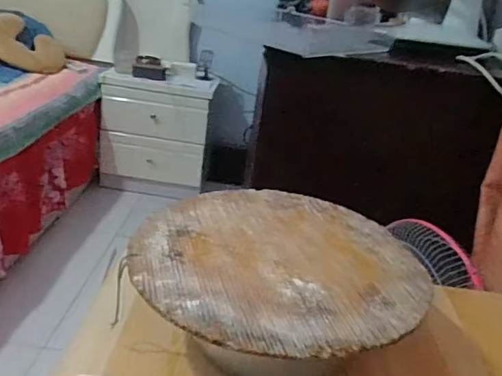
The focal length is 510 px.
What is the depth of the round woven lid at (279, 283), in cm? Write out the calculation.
Opposite edges: (127, 249), (431, 301)
Physical span ≈ 38.6 cm
Span in pixels = √((431 - 127)² + (301 - 249)²) = 308 px
Depth = focal length · physical span / span in pixels = 510 · 38.6 / 308 = 63.9 cm
